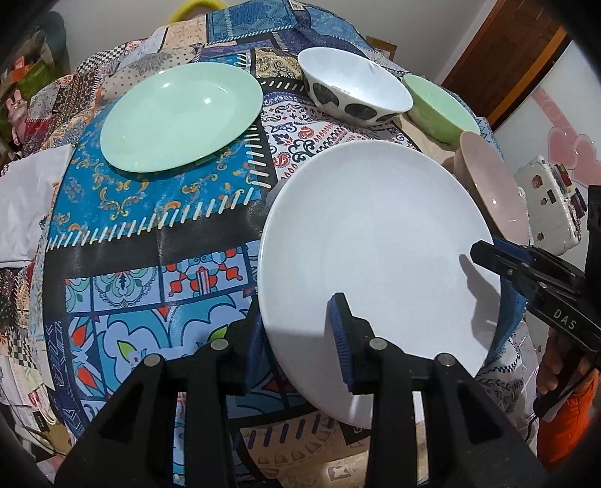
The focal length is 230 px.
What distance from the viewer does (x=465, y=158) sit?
6.81 inches

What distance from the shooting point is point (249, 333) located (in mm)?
86

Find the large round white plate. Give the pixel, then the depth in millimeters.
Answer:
(376, 248), 151 millimeters

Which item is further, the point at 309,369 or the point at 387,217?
the point at 387,217

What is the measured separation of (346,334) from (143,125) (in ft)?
0.864

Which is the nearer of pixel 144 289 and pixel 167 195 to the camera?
pixel 144 289

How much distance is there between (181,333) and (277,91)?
253 millimetres

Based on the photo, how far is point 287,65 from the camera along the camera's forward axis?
233 mm

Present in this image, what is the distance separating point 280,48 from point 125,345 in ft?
1.911

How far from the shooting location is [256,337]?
8.7cm

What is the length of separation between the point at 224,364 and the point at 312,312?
58 mm

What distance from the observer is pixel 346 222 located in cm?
14.7

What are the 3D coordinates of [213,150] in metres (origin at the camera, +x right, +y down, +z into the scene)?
(-0.072, -0.075, 0.169)

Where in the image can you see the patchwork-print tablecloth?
[150, 255]

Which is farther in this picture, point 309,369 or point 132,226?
point 132,226

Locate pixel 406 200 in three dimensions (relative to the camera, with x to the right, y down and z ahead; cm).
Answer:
(8.3, -3.3, 16.6)

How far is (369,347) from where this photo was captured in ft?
0.248

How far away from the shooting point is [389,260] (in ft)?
0.500

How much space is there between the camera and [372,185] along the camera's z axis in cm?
15.7
